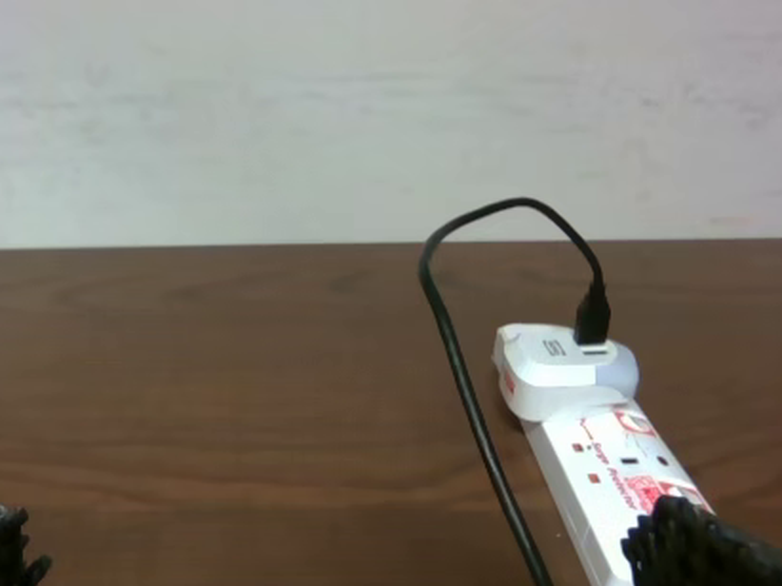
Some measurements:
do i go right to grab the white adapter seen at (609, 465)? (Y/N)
Y
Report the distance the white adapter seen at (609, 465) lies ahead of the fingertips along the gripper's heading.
Around 0.181 m forward.
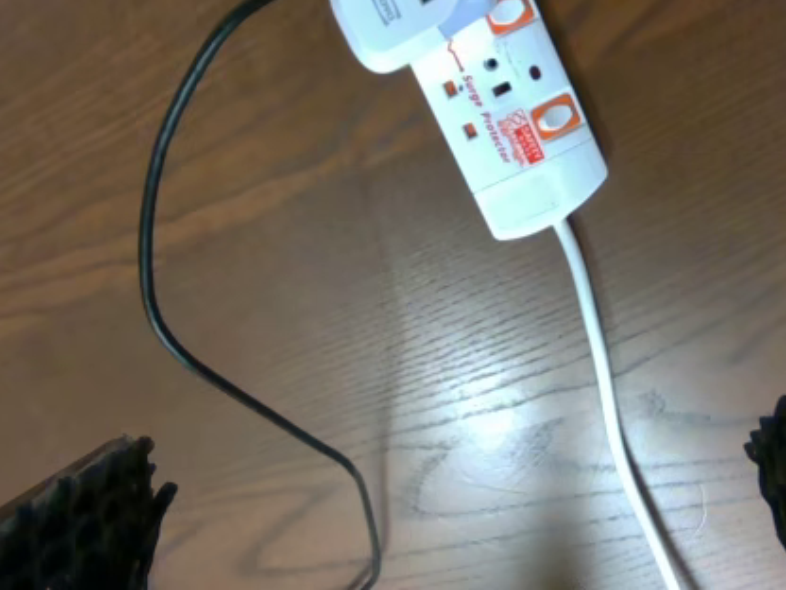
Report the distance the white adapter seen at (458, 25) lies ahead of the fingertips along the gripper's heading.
Around 0.207 m forward.
